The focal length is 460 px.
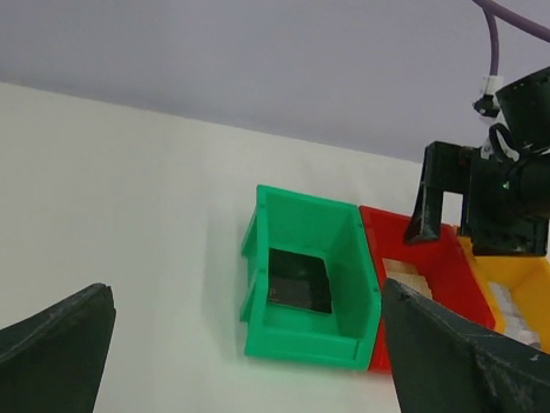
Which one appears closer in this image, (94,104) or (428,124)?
(94,104)

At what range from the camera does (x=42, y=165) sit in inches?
21.51

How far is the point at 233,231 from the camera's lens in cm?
55.6

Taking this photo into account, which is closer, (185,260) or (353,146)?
(185,260)

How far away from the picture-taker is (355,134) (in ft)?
2.627

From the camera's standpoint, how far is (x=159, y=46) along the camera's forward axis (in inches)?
26.35

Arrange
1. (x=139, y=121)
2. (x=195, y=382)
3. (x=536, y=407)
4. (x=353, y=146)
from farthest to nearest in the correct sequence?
(x=353, y=146) → (x=139, y=121) → (x=195, y=382) → (x=536, y=407)

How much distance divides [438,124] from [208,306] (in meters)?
0.539

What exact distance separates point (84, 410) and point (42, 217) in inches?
16.73

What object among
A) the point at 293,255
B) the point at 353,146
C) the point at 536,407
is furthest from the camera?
the point at 353,146

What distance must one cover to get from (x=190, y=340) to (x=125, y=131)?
35.0 cm

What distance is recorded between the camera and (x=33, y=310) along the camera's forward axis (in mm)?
400

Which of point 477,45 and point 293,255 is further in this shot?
point 477,45

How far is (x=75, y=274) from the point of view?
0.443m

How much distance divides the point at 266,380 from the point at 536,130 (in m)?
0.310

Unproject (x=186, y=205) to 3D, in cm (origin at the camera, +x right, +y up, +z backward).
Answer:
(-11.1, 0.1, -56.7)

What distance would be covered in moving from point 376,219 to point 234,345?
232mm

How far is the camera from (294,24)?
66.7 centimetres

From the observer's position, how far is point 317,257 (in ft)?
1.833

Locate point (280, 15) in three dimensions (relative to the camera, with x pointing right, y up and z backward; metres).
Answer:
(0.006, 0.265, -0.657)

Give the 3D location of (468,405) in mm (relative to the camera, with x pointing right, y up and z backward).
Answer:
(38, -39, -89)

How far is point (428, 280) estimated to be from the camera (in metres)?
0.562

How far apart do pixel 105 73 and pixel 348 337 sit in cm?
52.2
